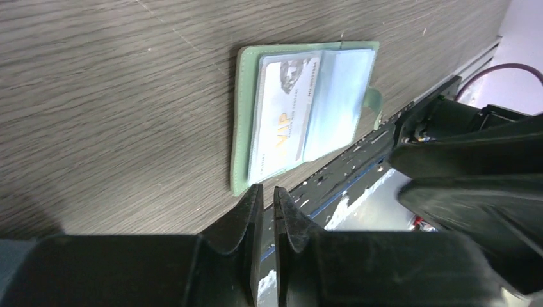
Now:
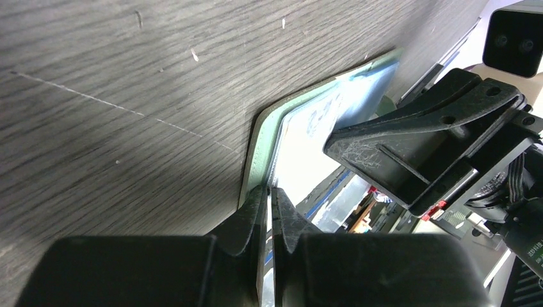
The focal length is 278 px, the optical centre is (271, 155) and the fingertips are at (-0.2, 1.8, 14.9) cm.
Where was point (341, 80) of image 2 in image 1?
[312, 48]
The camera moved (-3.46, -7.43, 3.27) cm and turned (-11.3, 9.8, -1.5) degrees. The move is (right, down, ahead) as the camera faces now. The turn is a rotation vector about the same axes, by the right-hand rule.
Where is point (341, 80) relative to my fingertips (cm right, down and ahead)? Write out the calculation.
In image 1: (312, 48)
Lens distortion: small
Corrected for the turn = (312, 48) rotated by (11.3, -9.8, 1.5) degrees = (270, -19)
Disparity in y = -19 - 80 = -99 px
Pixels from centre = -19 - 155 = -174 px
Depth = (focal length × move down - pixels from centre × move ahead) / disparity = (278 × (-7.43) - (-174) × 3.27) / (-99) = (-2065.54 - (-568.98)) / (-99) = -1496.56 / (-99) = 15.1 cm
Right of the camera = (x - centre x) × depth / focal length = (341 - 271) × 15.1 / 278 = 3.8 cm
Down from the camera = (y - centre y) × depth / focal length = (80 - 155) × 15.1 / 278 = -4.1 cm
Offset = (right, down, depth) - fingertips = (3.8, -4.1, 15.1) - (-0.2, 1.8, 14.9) = (4.0, -5.9, 0.2) cm
Is that point where the fingertips would close? no
